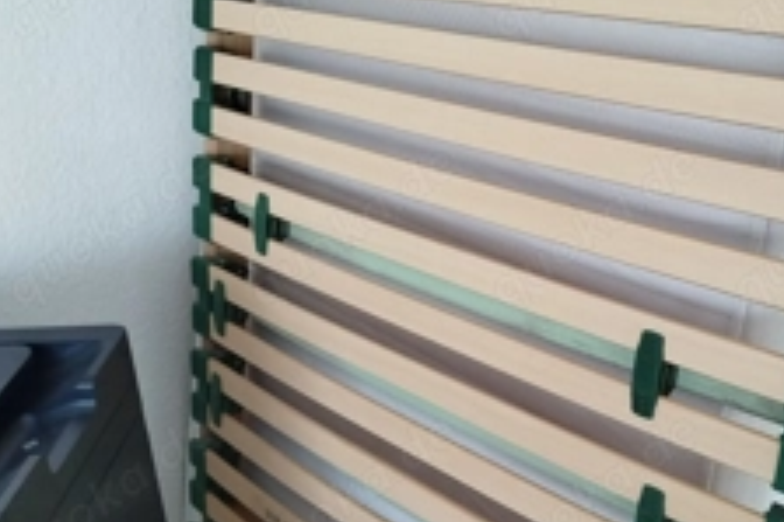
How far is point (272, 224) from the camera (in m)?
1.21
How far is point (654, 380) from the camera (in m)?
0.85
